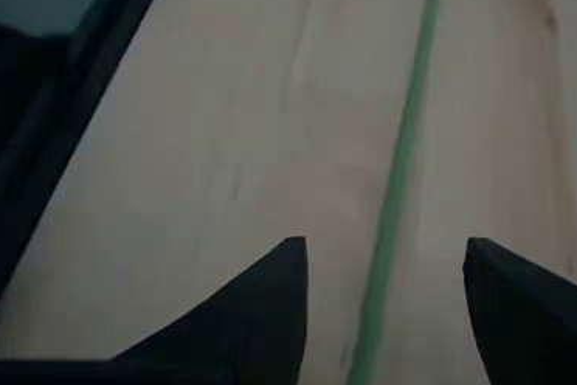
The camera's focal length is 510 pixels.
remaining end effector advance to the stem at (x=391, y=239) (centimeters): 2.7
